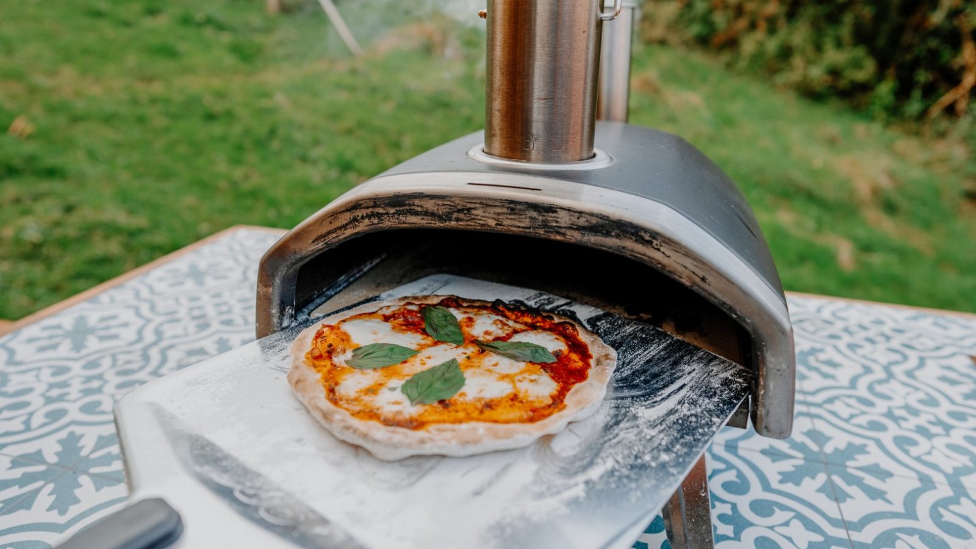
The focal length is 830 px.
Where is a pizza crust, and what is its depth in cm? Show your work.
Position in the image: (443, 433)
Edge pixels: (297, 394), (601, 401)
Span in pixels = sqrt((601 - 297)^2 + (401 - 394)^2) = 304 px
Physical span: about 18.2 cm
Distance from the camera = focal length * physical span / span in pixels = 830 * 18.2 / 304 = 49.7 cm
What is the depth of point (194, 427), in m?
0.51
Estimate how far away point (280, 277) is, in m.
0.66
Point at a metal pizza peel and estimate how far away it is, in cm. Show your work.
Position in the image: (423, 499)
Edge pixels: (130, 465), (725, 421)
Span in pixels = sqrt((725 - 130)^2 + (465 - 421)^2) = 597 px
Physical span: about 35.0 cm
Distance from the camera = focal length * physical span / span in pixels = 830 * 35.0 / 597 = 48.7 cm
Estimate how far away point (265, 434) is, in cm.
50.8
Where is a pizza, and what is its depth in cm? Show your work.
Position in the image: (446, 375)
Edge pixels: (288, 375), (613, 369)
Span in pixels = sqrt((613 - 288)^2 + (375 - 369)^2) = 325 px
Physical span: about 22.1 cm
Distance from the camera = focal length * physical span / span in pixels = 830 * 22.1 / 325 = 56.4 cm
